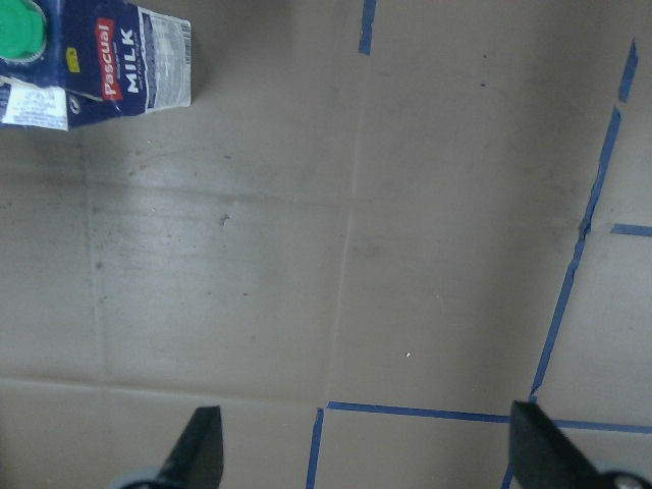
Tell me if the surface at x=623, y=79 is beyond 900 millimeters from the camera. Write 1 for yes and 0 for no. 0
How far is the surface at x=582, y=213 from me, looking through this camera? approximately 46.4 centimeters
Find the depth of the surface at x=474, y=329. approximately 50.6 centimeters
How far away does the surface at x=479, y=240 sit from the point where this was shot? approximately 47.2 centimeters
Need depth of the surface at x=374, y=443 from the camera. approximately 55.6 centimeters
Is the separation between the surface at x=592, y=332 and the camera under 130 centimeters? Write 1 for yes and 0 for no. 1
